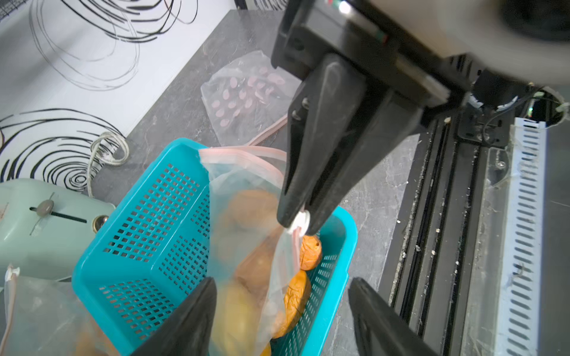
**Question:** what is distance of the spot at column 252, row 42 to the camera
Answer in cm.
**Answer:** 63.1 cm.

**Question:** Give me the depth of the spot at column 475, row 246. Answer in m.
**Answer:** 0.289 m.

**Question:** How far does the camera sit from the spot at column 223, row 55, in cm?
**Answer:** 63.6 cm.

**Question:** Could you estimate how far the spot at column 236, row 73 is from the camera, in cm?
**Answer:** 54.6 cm.

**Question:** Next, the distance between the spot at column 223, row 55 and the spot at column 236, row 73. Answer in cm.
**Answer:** 14.5 cm.

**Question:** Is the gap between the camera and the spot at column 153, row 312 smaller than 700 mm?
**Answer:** Yes.

